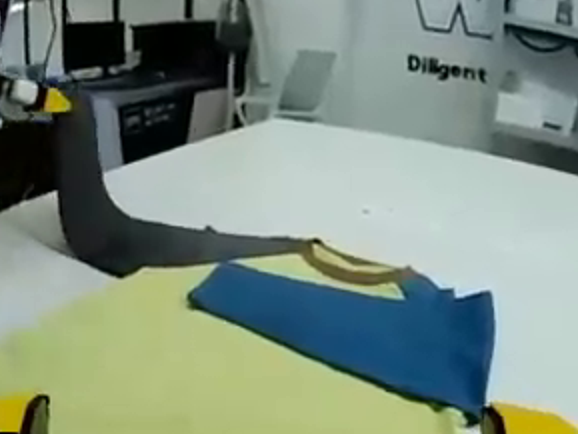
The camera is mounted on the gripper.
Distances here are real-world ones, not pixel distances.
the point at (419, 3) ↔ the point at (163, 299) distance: 2.68 m
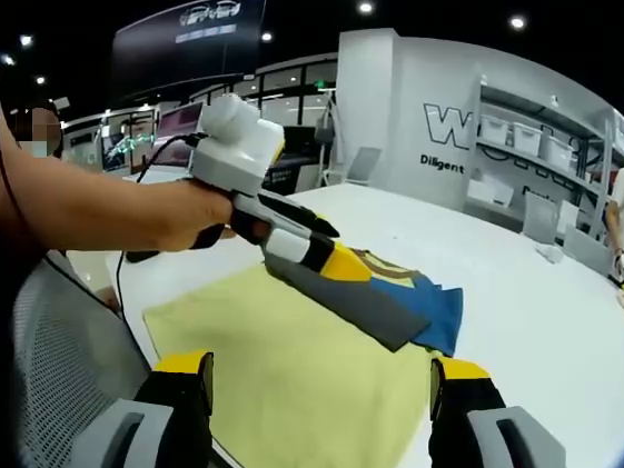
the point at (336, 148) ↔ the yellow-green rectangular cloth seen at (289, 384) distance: 2.68 m
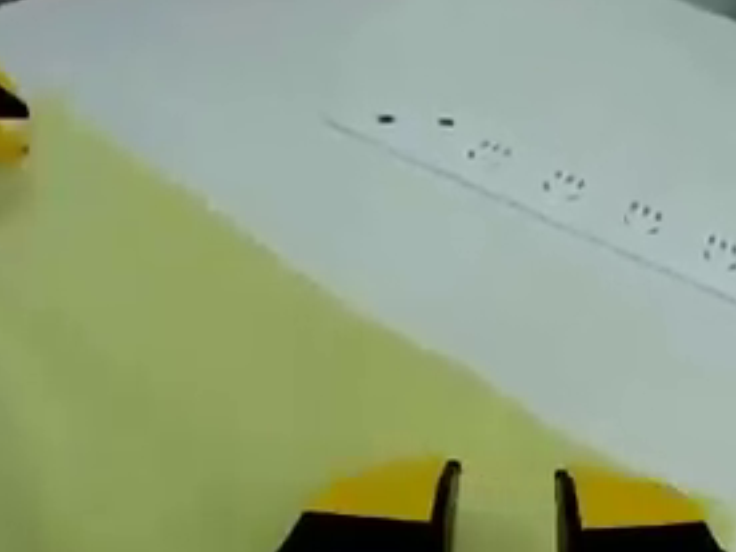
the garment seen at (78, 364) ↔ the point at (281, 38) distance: 0.29 m
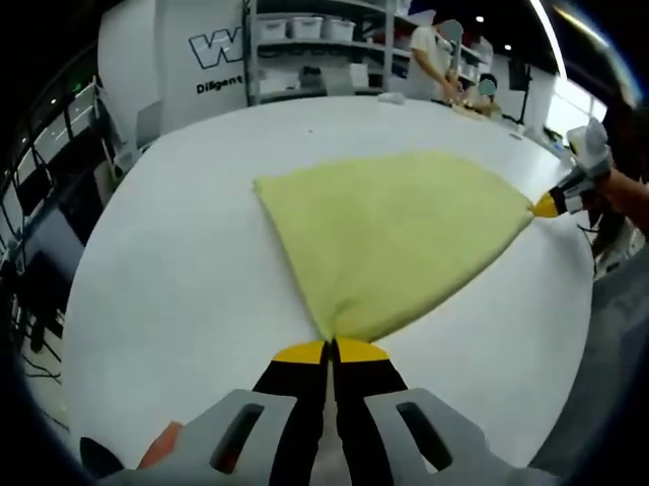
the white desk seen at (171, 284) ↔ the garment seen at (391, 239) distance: 0.20 m
